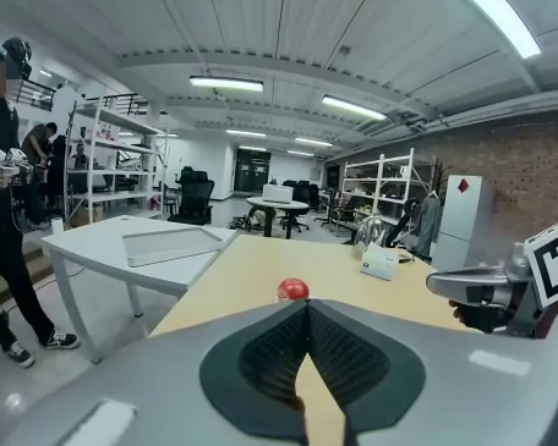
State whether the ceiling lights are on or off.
on
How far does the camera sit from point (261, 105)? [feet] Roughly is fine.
13 ft
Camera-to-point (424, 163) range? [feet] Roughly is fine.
9 ft
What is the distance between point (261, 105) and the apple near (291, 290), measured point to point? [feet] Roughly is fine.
15 ft
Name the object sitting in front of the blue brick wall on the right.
The brick wall is reddish-brown rather than blue, and a tall white cabinet that looks like a fridge stands in front of it.
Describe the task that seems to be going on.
The gripper seems to be reaching for a round red object on the table.
